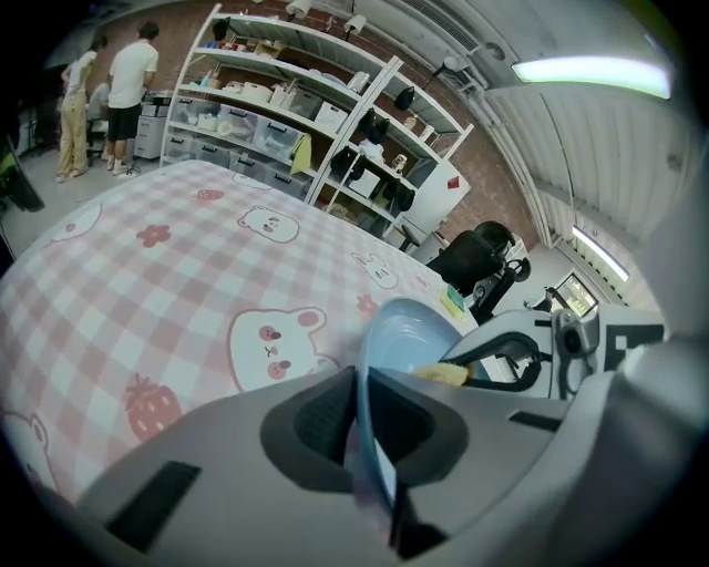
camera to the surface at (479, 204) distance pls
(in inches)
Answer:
~91.2 inches
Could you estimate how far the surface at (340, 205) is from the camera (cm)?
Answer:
~191.8 centimeters
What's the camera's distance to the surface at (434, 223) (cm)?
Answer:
~194.0 centimeters
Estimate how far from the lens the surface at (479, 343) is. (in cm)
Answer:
~13.0 centimeters
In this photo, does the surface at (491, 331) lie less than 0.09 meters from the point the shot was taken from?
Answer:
no
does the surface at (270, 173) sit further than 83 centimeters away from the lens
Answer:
yes
